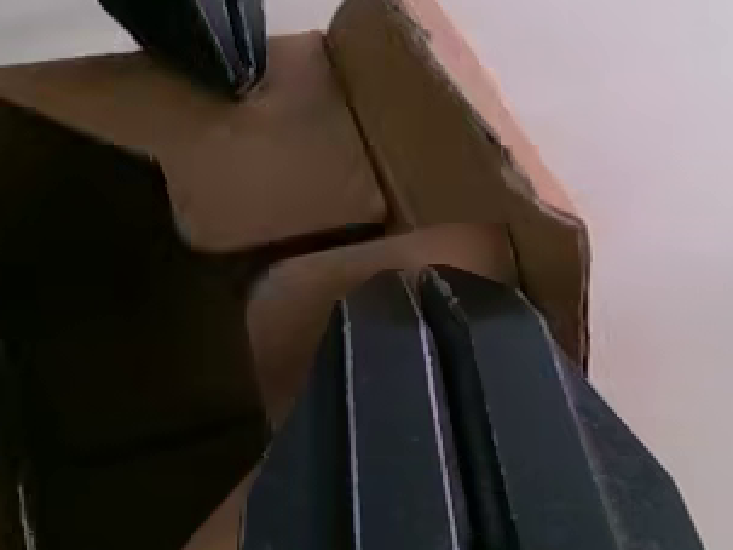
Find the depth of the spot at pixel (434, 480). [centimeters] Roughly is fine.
6 centimeters
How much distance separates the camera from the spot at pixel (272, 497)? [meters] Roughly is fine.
0.06 meters
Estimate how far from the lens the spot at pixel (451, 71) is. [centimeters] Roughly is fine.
12 centimeters
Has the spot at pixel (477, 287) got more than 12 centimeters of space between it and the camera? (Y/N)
N
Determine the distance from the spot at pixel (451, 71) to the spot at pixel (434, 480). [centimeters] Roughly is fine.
7 centimeters
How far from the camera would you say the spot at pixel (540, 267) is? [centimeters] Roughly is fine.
10 centimeters
